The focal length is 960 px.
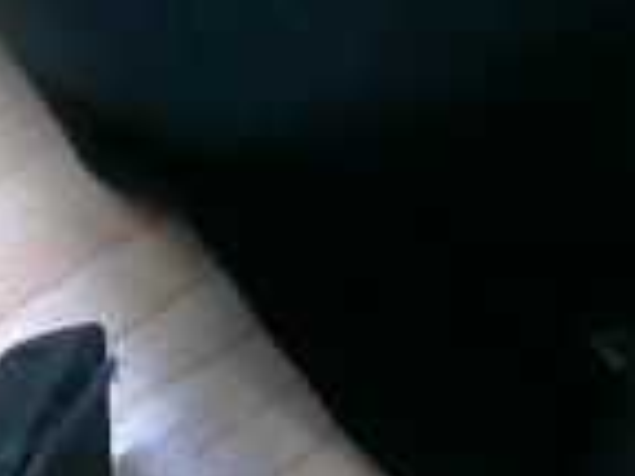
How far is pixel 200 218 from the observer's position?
124mm

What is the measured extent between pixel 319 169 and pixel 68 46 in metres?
0.045

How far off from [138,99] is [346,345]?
47mm

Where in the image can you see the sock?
(557, 191)

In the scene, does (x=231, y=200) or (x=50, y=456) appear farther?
(x=231, y=200)

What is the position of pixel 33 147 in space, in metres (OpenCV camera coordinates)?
(-0.040, -0.012, 0.133)

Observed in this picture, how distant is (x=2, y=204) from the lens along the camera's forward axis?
127 mm

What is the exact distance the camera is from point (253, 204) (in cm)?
12.2

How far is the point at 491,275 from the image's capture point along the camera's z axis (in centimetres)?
10.7

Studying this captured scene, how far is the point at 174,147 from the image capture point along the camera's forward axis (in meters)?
0.129

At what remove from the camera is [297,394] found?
112mm

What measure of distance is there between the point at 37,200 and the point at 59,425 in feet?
0.190

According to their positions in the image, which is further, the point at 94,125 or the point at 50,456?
the point at 94,125

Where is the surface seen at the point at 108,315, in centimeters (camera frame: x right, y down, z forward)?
(-2.6, 1.0, 11.8)

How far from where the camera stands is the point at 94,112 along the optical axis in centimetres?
13.3

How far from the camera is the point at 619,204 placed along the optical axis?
112mm
